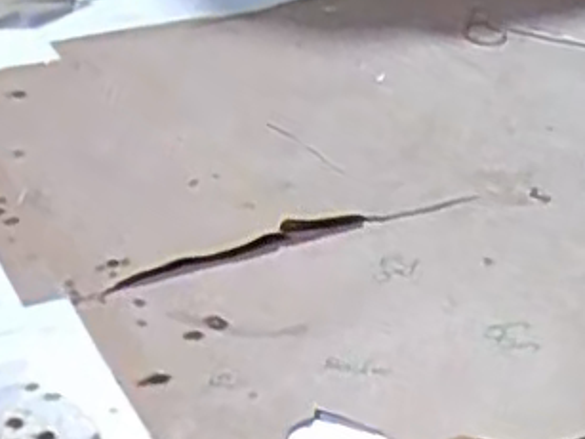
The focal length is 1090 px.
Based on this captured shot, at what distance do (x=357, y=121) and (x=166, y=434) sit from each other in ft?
1.269

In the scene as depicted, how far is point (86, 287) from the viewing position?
2.254 feet

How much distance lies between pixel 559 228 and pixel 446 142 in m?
0.141

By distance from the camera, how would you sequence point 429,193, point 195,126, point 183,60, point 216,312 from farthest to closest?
point 183,60 → point 195,126 → point 429,193 → point 216,312

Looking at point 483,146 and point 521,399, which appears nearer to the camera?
point 521,399

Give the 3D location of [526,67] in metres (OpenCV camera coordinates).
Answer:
(0.209, -0.135, 0.982)

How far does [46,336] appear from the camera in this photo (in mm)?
645

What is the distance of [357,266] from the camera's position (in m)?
0.712

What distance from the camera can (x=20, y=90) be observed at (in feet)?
3.035

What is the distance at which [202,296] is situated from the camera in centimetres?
67.6

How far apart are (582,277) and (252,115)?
1.066 feet

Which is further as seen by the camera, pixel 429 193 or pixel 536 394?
pixel 429 193

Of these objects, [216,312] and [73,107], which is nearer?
[216,312]

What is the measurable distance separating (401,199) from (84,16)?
45.2 cm

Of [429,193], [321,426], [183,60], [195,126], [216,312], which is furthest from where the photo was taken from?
[183,60]

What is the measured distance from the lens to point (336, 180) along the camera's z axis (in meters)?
0.806

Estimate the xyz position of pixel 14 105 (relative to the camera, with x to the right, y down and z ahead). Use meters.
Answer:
(-0.227, -0.092, 0.903)

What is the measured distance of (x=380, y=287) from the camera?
696mm

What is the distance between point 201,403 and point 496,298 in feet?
0.671

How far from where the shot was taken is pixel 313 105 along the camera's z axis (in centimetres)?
91.6

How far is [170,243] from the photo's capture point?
71.8 cm

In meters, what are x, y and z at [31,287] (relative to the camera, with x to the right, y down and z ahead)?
(-0.163, 0.042, 0.684)

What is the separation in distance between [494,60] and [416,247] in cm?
33.4
